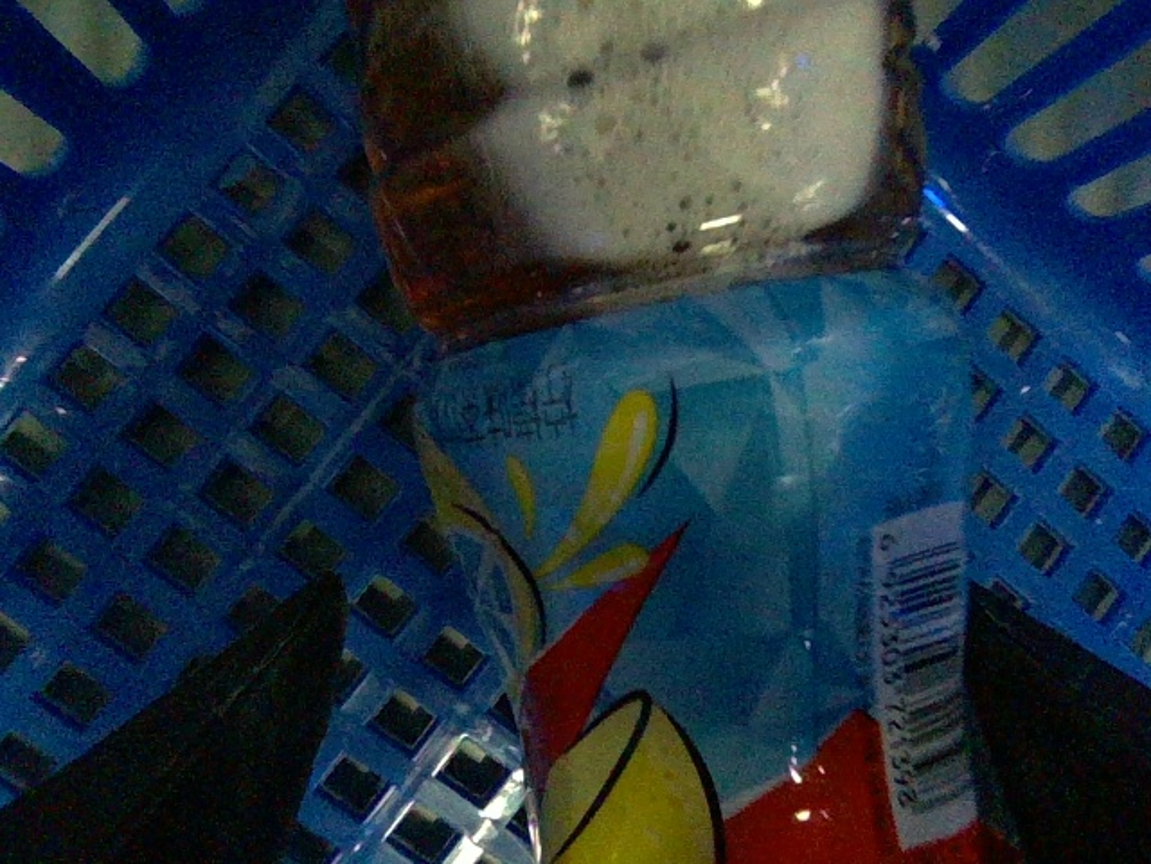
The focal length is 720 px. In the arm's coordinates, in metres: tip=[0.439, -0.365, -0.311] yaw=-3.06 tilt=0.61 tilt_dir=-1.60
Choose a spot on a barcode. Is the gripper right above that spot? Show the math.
Barcode: pixel (918, 549)
Spot straight below the gripper: (632, 601)
Gap right in the image ≈ 0.025 m
Gap up in the image ≈ 0.009 m
Image right, in the arm's axes = (cos(yaw), sin(yaw)) = (cos(-3.06), sin(-3.06)) = (-0.997, -0.082)
Image up, in the arm's axes = (-sin(yaw), cos(yaw)) = (0.082, -0.997)
Move = gap right × image right + gap up × image up = 0.025 × (-0.997, -0.082) + 0.009 × (0.082, -0.997) = (-0.024, -0.011) m
New position = tip + move = (0.439, -0.365) + (-0.024, -0.011) = (0.415, -0.376) m
Length of the move = √((-0.024)² + (-0.011)²) = 0.026 m
Lined up (within 0.02 m)? 0.026 ≥ 0.02, so no
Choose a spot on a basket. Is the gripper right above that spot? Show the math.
Basket: pixel (209, 346)
Spot straight below the gripper: (632, 601)
Gap right in the image ≈ -0.071 m
Gap up in the image ≈ 0.040 m
Image right, in the arm's axes = (cos(yaw), sin(yaw)) = (cos(-3.06), sin(-3.06)) = (-0.997, -0.082)
Image up, in the arm's axes = (-sin(yaw), cos(yaw)) = (0.082, -0.997)
Move = gap right × image right + gap up × image up = -0.071 × (-0.997, -0.082) + 0.040 × (0.082, -0.997) = (0.074, -0.034) m
New position = tip + move = (0.439, -0.365) + (0.074, -0.034) = (0.513, -0.399) m
Length of the move = √(0.074² + (-0.034)²) = 0.081 m
Lined up (within 0.02 m)? 0.081 ≥ 0.02, so no
